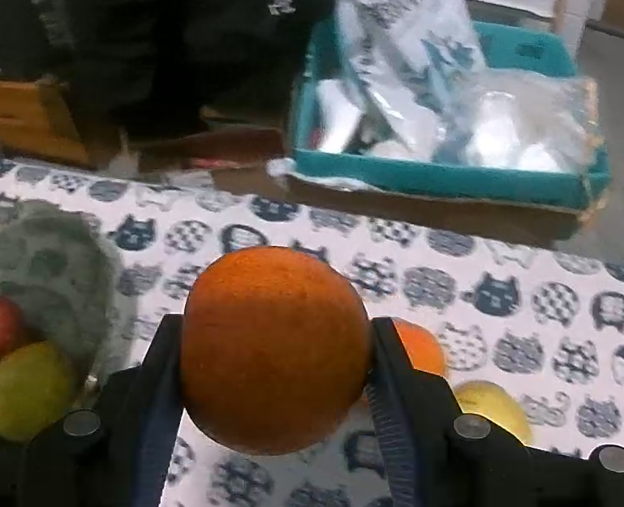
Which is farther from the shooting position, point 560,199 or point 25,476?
point 560,199

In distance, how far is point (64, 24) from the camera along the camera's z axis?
1.748 ft

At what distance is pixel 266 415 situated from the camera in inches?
3.68

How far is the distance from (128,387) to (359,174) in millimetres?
435

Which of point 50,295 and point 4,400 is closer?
point 4,400

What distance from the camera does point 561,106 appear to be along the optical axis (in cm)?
46.6

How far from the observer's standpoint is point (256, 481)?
0.30 metres

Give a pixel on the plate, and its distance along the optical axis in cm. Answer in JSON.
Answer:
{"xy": [38, 242], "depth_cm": 41.4}

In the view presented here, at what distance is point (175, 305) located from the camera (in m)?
0.35

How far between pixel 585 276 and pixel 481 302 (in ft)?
0.31

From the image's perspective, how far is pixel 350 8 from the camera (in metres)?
0.47

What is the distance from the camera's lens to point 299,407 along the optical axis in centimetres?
9.3

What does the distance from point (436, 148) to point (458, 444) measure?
0.49 meters

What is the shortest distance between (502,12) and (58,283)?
26.29 inches

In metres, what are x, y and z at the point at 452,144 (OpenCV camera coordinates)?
(0.154, -0.116, 0.521)

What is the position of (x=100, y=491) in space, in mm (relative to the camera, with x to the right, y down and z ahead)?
(-32, 38, 67)

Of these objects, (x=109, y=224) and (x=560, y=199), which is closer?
(x=109, y=224)

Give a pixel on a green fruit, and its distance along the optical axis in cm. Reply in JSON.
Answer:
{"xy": [30, 392], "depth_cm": 27.7}

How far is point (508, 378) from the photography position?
1.148 ft
